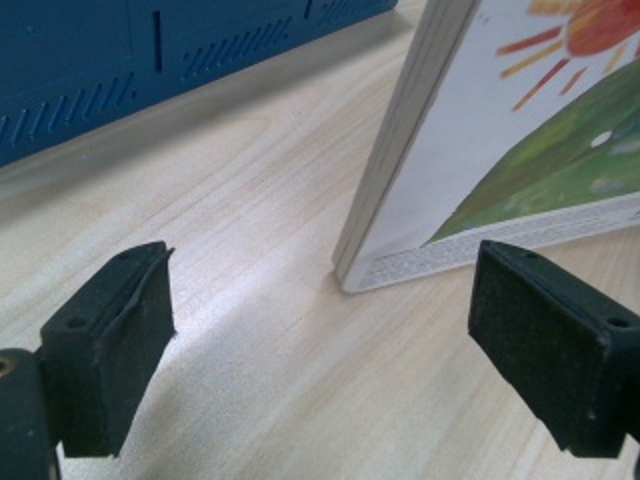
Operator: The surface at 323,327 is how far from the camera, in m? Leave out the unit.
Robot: 0.147
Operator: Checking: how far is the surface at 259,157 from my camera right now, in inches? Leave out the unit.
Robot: 7.0
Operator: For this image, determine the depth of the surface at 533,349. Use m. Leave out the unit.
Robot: 0.083
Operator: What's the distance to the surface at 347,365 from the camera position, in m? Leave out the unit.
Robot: 0.143
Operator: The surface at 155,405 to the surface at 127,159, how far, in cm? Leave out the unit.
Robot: 9.0
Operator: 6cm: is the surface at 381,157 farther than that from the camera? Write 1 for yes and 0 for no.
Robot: 1
